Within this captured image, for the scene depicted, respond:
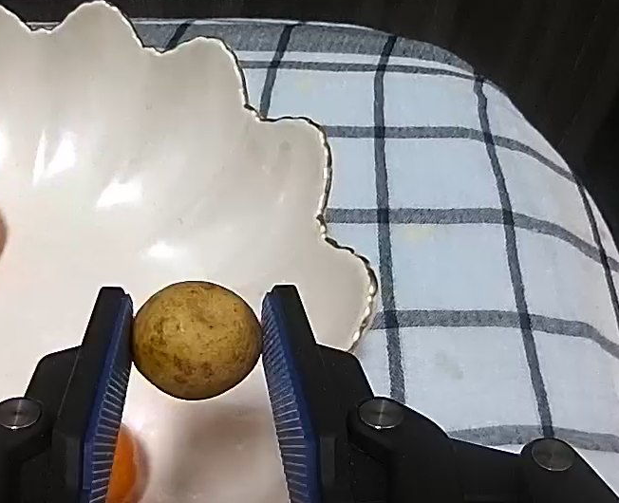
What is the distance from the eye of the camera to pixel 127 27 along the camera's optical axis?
0.240 m

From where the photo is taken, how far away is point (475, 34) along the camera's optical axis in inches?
22.79

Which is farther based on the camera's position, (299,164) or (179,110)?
(179,110)

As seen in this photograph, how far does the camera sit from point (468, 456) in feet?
0.255

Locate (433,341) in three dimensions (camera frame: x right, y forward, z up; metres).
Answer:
(0.053, 0.243, -0.038)

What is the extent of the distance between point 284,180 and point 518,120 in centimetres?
17.9

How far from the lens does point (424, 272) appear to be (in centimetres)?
26.1

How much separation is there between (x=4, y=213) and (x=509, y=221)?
0.792ft

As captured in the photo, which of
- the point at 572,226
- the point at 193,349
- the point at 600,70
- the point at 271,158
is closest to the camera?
the point at 193,349

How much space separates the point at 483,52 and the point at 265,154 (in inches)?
18.39

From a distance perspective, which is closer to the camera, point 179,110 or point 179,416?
point 179,416

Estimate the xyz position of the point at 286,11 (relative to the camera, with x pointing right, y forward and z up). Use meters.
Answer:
(-0.018, 0.531, 0.228)

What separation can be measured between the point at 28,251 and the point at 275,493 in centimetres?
15.8

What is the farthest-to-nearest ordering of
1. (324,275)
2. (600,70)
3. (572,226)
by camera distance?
(600,70) → (572,226) → (324,275)

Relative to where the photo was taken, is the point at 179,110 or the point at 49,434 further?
the point at 179,110

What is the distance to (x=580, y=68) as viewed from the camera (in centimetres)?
62.6

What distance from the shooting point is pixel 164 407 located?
0.692ft

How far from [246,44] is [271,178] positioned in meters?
0.141

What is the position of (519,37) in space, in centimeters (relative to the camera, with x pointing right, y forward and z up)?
(23.9, 58.6, 22.1)

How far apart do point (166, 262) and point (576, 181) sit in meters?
0.228

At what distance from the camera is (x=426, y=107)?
317mm

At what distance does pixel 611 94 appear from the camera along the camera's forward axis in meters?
0.615

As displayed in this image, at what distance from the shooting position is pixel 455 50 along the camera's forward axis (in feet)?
1.958
